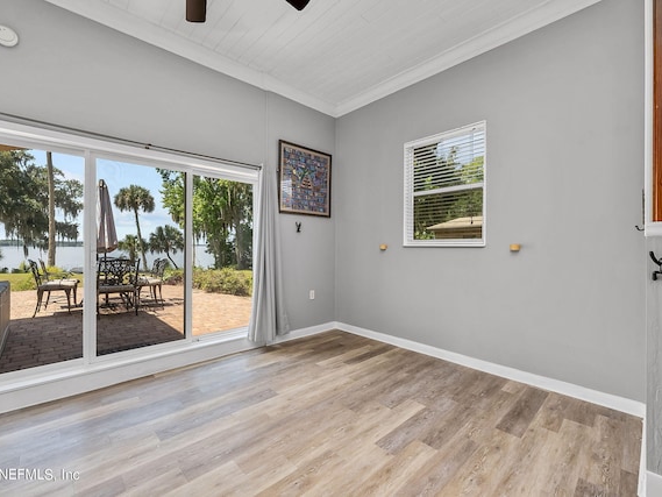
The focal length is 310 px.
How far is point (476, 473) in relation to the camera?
1.58 meters

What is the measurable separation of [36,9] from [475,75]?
3.50 m

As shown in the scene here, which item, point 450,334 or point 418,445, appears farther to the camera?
point 450,334

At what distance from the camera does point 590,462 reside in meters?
1.66

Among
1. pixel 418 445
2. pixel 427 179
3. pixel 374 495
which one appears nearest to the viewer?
pixel 374 495

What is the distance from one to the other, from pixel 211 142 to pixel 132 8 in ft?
3.71

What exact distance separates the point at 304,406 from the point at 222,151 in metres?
2.51

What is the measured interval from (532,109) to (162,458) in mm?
3531

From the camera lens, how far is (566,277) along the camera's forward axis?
240cm

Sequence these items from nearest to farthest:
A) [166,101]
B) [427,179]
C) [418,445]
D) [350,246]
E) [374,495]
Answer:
[374,495] < [418,445] < [166,101] < [427,179] < [350,246]

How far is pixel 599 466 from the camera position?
164 centimetres

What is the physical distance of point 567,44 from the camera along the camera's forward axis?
239 cm

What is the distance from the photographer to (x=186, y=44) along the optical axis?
2.79 m

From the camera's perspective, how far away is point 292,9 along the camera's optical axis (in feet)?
7.97

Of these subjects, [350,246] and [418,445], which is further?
[350,246]

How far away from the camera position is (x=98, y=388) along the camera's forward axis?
7.77 ft

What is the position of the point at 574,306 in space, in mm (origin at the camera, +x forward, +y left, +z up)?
(2370, -1836, -440)

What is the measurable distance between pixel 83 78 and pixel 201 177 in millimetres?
1157

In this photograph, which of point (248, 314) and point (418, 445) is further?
point (248, 314)

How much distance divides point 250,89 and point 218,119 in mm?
559

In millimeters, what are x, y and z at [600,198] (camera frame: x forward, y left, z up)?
(2256, -1935, 360)

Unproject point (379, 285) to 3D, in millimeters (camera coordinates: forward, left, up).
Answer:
(3720, -583, -449)

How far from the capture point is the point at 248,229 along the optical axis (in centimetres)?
355
